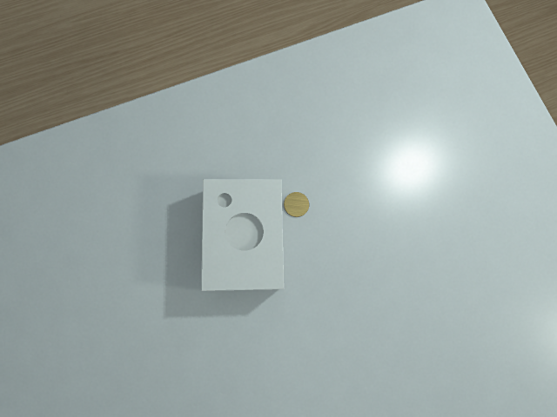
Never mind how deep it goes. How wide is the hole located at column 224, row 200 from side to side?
Around 0.012 m.

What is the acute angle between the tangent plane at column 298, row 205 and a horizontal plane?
Around 0 deg.

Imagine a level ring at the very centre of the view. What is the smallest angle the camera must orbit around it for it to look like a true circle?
Around 12 deg.

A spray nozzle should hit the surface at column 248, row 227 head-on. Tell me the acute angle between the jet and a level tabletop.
Around 90 deg.

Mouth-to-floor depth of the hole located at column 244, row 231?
Around 0.006 m.

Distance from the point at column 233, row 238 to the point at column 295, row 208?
Around 0.074 m.

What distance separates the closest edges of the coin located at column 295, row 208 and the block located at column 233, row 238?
Around 0.006 m.

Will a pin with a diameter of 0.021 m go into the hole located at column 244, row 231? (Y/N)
Y.

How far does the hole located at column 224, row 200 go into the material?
Around 0.005 m.

